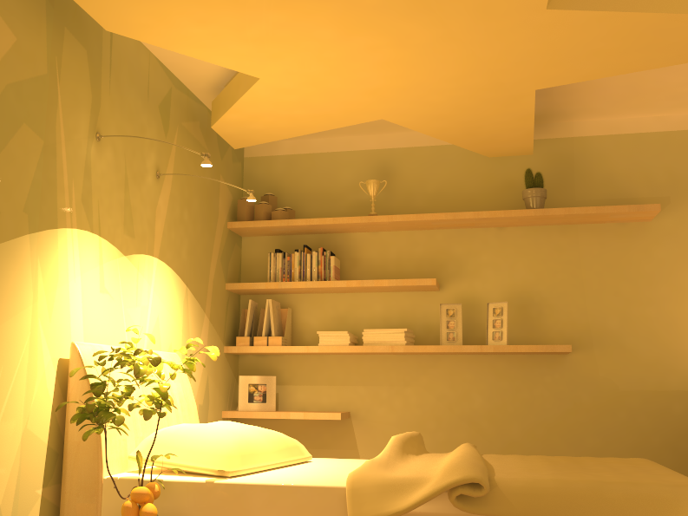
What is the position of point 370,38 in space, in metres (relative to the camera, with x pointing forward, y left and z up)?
(3.20, -0.11, 0.91)

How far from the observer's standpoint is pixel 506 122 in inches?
166

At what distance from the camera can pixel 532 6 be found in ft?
9.66

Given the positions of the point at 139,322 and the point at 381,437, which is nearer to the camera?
the point at 139,322

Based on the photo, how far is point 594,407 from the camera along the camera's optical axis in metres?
4.63

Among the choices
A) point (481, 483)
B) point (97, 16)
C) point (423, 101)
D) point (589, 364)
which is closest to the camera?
point (481, 483)

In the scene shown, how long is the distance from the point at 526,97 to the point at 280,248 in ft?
6.58

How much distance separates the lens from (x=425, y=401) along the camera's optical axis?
483cm

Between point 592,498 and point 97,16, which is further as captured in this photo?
point 97,16

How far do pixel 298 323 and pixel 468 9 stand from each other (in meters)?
2.63

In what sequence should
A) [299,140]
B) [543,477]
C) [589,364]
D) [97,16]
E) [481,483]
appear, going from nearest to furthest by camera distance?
[481,483] → [543,477] → [97,16] → [589,364] → [299,140]

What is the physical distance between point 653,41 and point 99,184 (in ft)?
7.95

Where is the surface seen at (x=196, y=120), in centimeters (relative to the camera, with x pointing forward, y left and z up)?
(447, 86, 81)

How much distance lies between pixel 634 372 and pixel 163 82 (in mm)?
3170

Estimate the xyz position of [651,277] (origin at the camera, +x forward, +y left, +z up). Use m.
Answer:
(4.70, -1.85, -0.11)

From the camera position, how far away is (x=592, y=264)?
15.7 ft

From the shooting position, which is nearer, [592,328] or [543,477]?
[543,477]

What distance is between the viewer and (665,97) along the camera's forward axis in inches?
179

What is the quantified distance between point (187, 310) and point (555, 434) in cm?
230

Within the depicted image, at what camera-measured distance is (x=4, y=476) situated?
2608 mm

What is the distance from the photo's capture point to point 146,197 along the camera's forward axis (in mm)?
3771

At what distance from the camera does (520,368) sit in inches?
187

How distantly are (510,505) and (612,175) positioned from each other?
2896 mm
